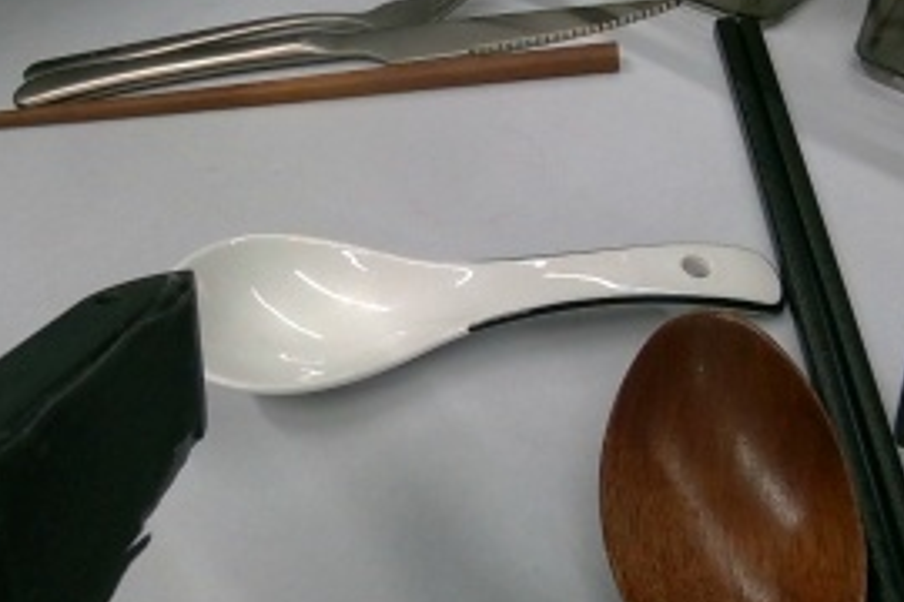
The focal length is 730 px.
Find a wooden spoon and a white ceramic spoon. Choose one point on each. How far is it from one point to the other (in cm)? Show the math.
Wooden spoon: at (734, 533), depth ~ 12.1 cm
White ceramic spoon: at (326, 312), depth ~ 15.9 cm
Gap in the image plane ~ 8.3 cm
Depth gap = 15.9 - 12.1 = 3.8 cm
Distance = sqrt(gap in the image plane**2 + depth gap**2) = sqrt(8.3**2 + 3.8**2) = 9.1 cm
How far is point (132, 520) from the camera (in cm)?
7.1
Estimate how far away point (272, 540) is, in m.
0.140
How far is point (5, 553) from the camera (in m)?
0.054
